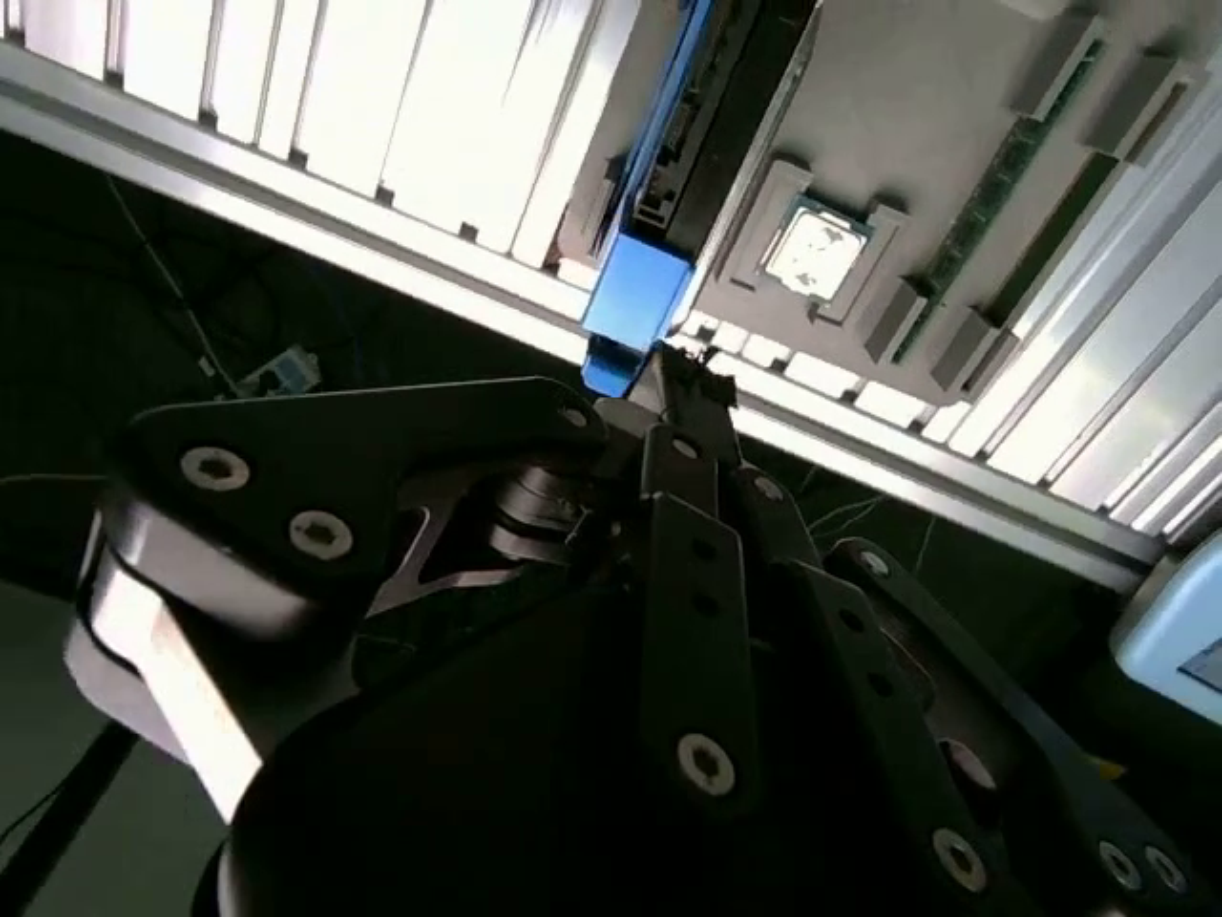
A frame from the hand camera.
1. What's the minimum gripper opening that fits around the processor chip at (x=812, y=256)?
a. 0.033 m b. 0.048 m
a
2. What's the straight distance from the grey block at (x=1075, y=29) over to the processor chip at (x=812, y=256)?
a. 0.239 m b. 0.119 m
b
